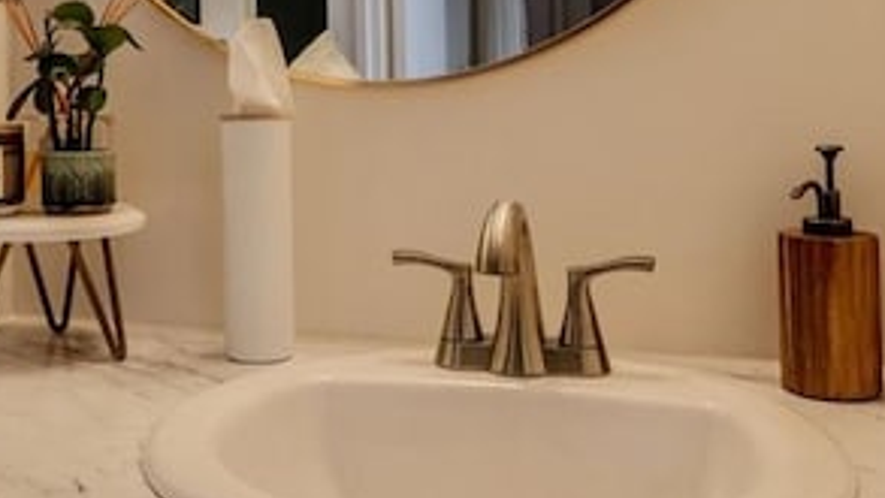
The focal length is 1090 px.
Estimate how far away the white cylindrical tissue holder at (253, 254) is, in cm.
101.9
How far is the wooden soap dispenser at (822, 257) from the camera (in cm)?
86.3
